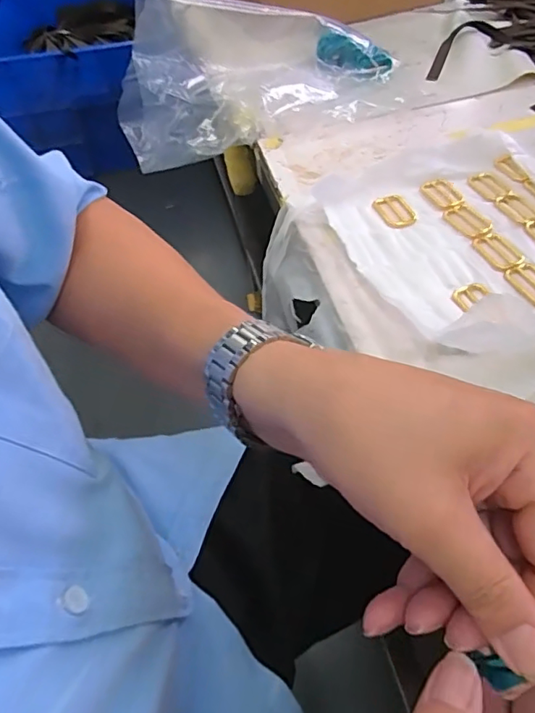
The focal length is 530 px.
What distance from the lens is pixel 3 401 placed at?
0.215 metres

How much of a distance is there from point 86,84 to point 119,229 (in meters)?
1.661

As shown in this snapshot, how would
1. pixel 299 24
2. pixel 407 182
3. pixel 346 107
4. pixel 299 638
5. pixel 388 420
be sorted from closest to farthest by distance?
pixel 388 420
pixel 299 638
pixel 407 182
pixel 346 107
pixel 299 24

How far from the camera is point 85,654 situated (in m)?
0.234

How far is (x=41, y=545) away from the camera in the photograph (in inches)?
9.12

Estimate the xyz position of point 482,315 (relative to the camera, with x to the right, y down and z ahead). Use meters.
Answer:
(0.137, -0.026, 0.319)

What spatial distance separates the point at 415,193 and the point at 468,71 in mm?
309

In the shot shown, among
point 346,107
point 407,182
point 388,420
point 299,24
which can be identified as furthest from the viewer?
point 299,24

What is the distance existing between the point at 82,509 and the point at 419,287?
0.954ft

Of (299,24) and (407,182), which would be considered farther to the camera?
(299,24)

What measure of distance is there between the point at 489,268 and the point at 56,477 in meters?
0.357

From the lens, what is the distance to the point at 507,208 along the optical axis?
0.474 metres

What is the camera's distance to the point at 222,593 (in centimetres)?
39.3

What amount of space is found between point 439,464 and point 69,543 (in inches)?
6.25

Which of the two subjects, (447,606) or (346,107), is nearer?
(447,606)

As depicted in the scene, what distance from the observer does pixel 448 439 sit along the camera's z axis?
0.192 meters

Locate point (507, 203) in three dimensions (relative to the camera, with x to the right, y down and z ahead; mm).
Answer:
(236, -149, 478)

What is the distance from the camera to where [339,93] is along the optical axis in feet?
2.012

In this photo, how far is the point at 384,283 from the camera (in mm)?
423

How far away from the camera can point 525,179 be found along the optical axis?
492 millimetres

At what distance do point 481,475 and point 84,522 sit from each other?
6.80 inches

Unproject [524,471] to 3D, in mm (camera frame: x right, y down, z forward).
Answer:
(96, 42, 193)
